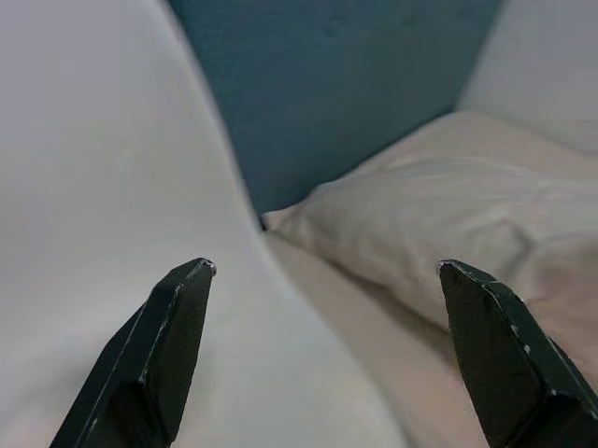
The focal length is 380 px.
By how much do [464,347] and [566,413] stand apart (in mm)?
30

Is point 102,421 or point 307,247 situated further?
point 307,247

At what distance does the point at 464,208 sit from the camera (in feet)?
1.727

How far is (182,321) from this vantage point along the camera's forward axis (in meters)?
0.085

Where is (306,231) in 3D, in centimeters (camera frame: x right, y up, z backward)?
(0.5, -1.3, -67.9)

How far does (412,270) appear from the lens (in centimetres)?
52.3

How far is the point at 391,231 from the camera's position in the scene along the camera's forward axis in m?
0.554

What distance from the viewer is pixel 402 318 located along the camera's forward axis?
53.6 cm

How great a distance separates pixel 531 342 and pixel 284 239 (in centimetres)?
59.3

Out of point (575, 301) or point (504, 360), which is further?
point (575, 301)

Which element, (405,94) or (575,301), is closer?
(575,301)

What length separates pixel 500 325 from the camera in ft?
0.265

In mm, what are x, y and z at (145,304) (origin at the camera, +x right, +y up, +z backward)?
(-34, -17, -82)

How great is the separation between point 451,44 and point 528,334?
2.907 feet

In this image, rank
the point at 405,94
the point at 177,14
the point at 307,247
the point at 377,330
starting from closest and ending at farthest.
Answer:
the point at 177,14 < the point at 377,330 < the point at 307,247 < the point at 405,94

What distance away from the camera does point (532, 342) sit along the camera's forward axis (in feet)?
0.246

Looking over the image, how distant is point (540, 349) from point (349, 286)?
19.92 inches

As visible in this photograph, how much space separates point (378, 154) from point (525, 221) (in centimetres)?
41.1

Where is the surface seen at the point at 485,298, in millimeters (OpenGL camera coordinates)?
(42, -17, -88)

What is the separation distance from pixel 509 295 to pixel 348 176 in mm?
694

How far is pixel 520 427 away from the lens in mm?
71

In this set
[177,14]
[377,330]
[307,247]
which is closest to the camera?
[177,14]

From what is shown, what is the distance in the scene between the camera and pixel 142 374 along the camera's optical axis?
0.067 metres
